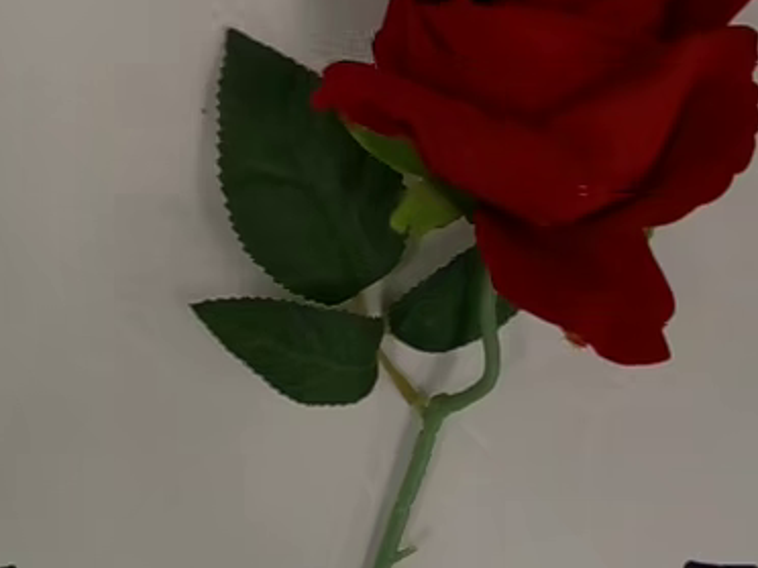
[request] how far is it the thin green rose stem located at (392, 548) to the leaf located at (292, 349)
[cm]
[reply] Somewhere around 9.4 centimeters.
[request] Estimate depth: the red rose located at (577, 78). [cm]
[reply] Looks like 15.0 centimeters.
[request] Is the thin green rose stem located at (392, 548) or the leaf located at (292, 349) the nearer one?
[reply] The leaf is nearer.
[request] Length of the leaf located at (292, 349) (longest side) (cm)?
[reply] 4.4 centimeters, roughly.
